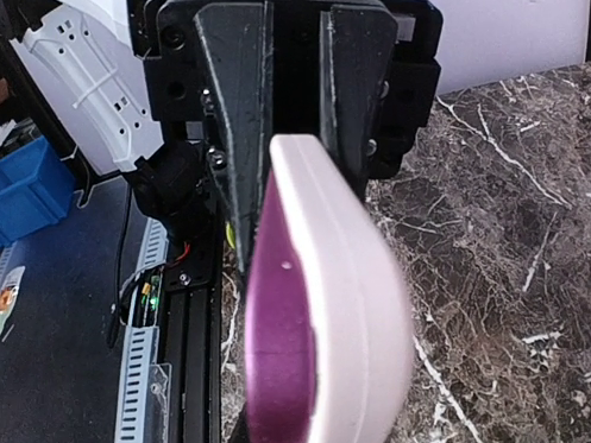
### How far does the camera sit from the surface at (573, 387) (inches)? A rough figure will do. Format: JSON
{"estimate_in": 11}

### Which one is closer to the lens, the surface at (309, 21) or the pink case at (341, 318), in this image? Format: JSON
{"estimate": "pink case at (341, 318)"}

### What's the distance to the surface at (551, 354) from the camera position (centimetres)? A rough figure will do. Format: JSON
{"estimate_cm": 31}

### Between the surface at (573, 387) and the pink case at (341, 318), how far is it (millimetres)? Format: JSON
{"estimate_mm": 362}

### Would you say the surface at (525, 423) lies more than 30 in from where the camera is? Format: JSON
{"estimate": false}

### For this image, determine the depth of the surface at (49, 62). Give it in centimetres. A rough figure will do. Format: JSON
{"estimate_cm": 34}

